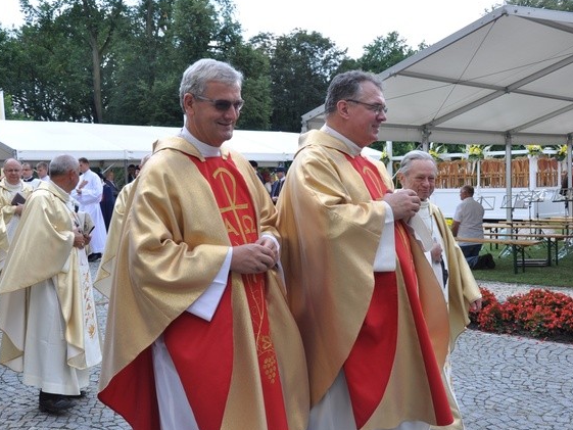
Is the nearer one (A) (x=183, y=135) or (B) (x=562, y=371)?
(A) (x=183, y=135)

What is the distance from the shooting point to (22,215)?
17.2ft

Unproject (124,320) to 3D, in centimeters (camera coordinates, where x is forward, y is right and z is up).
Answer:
(287, -67, -43)

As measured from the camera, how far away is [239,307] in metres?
2.90

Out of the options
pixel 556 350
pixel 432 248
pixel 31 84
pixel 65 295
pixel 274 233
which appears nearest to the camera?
pixel 274 233

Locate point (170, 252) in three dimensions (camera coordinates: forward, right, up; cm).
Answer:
(278, -47, -15)

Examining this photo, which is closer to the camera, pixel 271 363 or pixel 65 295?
pixel 271 363

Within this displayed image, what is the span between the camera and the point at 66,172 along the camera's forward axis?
17.1 feet

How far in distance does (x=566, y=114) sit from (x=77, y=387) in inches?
533

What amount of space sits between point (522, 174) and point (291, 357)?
22300 mm

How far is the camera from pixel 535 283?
10834mm

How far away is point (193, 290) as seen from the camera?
279cm

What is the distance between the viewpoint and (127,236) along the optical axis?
2.87 m

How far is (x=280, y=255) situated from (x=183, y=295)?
781mm

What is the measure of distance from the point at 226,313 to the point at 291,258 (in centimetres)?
73

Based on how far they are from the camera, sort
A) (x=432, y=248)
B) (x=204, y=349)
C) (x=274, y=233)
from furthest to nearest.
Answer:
(x=432, y=248), (x=274, y=233), (x=204, y=349)

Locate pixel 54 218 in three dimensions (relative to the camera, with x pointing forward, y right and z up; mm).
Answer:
(5189, -1736, -23)

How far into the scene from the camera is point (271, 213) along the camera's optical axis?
11.5 ft

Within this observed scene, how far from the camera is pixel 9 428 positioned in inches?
191

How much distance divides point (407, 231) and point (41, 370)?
3.03 meters

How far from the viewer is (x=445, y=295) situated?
4.50m

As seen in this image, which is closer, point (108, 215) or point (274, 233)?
point (274, 233)

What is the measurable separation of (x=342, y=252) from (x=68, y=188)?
281 cm
